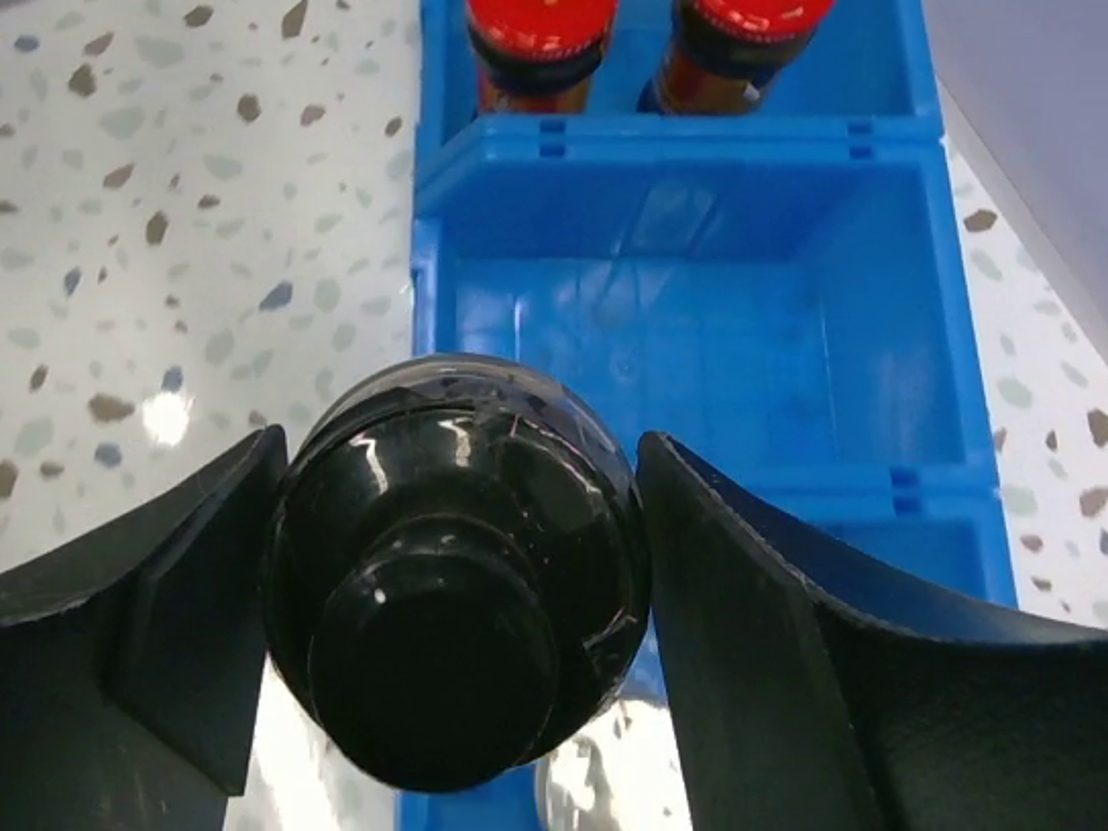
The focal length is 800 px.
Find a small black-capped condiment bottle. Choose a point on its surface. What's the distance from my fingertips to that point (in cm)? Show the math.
Where the fingertips would meet: pixel (464, 451), depth: about 14.9 cm
Small black-capped condiment bottle: pixel (459, 567), depth: about 9.3 cm
Ahead = object depth - fingertip depth = 9.3 - 14.9 = -5.6 cm
Right of the fingertips: about 0.0 cm
Down from the fingertips: about 0.7 cm
Total distance = sqrt(ahead^2 + right^2 + down^2) = sqrt((-5.6)^2 + 0.0^2 + 0.7^2) = 5.6 cm
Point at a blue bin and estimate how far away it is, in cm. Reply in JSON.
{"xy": [860, 86], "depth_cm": 39.2}
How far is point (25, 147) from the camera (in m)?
0.477
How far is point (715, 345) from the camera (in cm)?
43.6
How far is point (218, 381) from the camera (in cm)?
43.8
